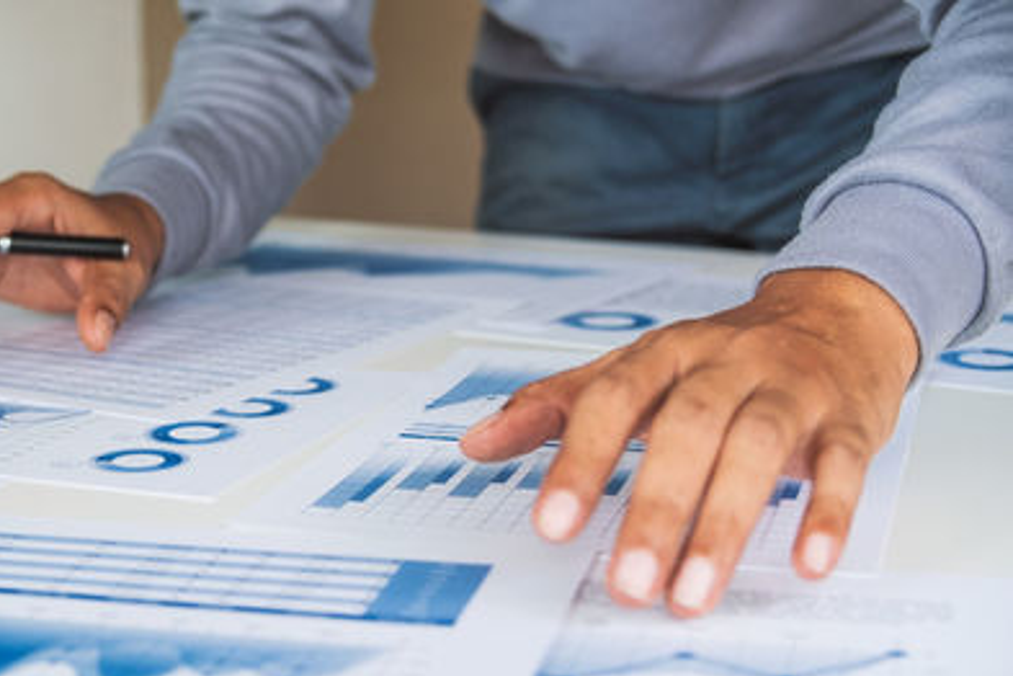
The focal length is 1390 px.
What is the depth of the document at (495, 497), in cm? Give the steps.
Opposite edges: (281, 485), (887, 536)
Actual size ≈ 25.4 cm
Size in the image = sqrt((887 - 281)^2 + (536 - 485)^2) = 608 px
Distance = focal length * actual size / size in the image = 1390 * 25.4 / 608 = 58.1 cm
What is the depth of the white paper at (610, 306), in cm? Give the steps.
Opposite edges: (475, 335), (752, 285)
Actual size ≈ 19.2 cm
Size in the image = sqrt((752 - 475)^2 + (335 - 285)^2) = 281 px
Distance = focal length * actual size / size in the image = 1390 * 19.2 / 281 = 95.0 cm
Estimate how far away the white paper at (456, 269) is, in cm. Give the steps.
Opposite edges: (239, 267), (656, 284)
Actual size ≈ 33.6 cm
Size in the image = sqrt((656 - 239)^2 + (284 - 267)^2) = 417 px
Distance = focal length * actual size / size in the image = 1390 * 33.6 / 417 = 112.0 cm
